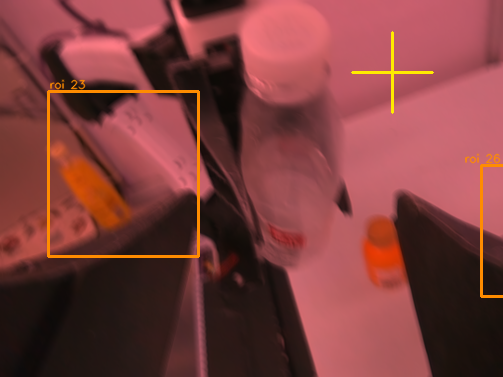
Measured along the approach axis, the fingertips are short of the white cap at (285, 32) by 51mm.
